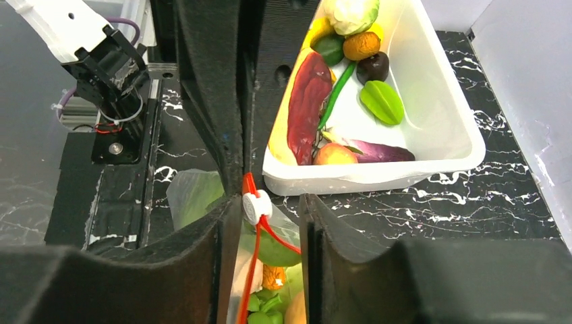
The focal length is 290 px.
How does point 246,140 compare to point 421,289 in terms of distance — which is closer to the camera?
point 421,289

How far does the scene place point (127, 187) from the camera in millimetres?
438

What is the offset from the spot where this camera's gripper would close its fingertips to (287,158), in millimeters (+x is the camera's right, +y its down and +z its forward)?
(9, -25, 254)

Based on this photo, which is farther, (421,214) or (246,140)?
(421,214)

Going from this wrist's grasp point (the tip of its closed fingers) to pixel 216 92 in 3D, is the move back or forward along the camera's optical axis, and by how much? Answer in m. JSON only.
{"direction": "back", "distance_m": 0.023}

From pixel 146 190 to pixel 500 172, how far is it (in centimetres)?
63.7

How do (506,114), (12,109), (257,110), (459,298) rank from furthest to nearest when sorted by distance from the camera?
(506,114)
(12,109)
(257,110)
(459,298)

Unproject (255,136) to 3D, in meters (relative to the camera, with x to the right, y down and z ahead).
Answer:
(-0.015, -0.014, 0.141)

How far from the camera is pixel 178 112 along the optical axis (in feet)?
1.66

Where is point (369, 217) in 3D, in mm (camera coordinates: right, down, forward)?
(136, 86, 477)

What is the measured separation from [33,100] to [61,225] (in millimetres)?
229

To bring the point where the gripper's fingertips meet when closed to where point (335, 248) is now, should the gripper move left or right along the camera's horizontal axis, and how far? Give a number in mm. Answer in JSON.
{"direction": "right", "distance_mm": 21}

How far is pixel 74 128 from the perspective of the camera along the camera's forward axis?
18.23 inches

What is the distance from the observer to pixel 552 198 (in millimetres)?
549

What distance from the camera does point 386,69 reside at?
559mm

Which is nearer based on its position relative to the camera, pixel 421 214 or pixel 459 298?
pixel 459 298

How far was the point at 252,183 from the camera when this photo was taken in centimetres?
14.8

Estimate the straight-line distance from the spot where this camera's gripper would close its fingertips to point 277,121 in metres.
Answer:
0.28

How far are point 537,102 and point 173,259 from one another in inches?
30.15

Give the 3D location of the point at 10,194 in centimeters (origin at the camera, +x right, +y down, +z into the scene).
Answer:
(-38.8, 4.2, 40.7)

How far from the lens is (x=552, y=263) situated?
32mm

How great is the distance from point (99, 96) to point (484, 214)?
0.64m

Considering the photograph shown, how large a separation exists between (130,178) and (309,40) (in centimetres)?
38.7

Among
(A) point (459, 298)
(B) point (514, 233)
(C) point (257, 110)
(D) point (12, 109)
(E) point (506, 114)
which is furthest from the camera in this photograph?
(E) point (506, 114)

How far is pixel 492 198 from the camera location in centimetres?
53.1

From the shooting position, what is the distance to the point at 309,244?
0.11 meters

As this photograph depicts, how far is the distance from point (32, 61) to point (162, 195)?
0.35 m
